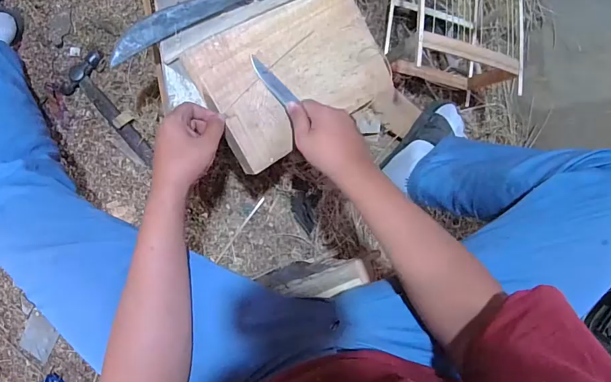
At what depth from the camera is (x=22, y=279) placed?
40.8 centimetres

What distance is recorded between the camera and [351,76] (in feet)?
2.052

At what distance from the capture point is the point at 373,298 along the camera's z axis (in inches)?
18.38

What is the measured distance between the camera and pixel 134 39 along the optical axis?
0.504 meters

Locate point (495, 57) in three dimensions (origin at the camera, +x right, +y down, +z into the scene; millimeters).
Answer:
(341, -240, 655)

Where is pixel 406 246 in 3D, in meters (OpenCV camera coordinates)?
(0.107, 0.057, 0.426)

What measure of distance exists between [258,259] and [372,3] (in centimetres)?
60.6

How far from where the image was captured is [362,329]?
42.6 cm

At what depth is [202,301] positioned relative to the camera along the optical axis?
1.468 feet

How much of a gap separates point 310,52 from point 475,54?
0.980 ft

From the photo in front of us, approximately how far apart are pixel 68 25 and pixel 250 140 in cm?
49.8

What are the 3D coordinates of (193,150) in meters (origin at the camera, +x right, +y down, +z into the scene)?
(-0.128, -0.048, 0.463)

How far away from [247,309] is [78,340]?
0.220 metres

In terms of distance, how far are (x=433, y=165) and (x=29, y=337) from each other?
2.732ft

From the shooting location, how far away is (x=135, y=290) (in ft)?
1.297

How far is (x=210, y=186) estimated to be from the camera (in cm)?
73.3

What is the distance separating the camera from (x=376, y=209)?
461 millimetres
